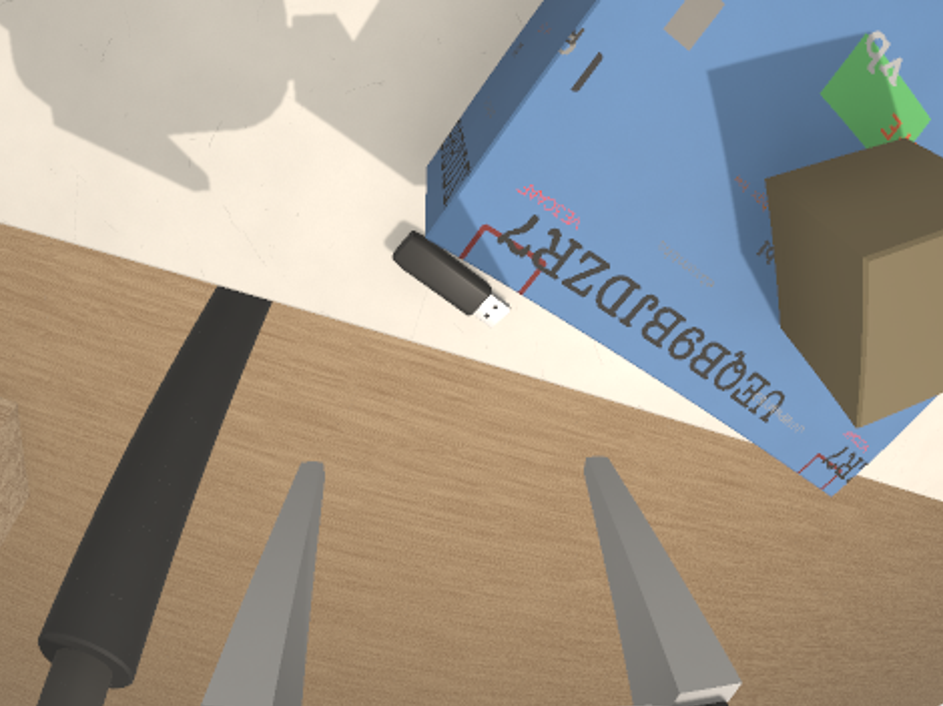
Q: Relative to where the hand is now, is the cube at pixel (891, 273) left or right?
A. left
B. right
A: B. right
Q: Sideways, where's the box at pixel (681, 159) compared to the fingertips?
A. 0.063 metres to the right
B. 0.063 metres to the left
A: A. 0.063 metres to the right
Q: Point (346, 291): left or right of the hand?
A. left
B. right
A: A. left
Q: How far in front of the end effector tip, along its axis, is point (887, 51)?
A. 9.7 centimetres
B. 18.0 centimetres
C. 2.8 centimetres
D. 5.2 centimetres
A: C. 2.8 centimetres
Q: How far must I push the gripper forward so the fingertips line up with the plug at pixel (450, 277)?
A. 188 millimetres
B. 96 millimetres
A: B. 96 millimetres
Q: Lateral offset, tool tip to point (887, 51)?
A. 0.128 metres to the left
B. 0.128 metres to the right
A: B. 0.128 metres to the right
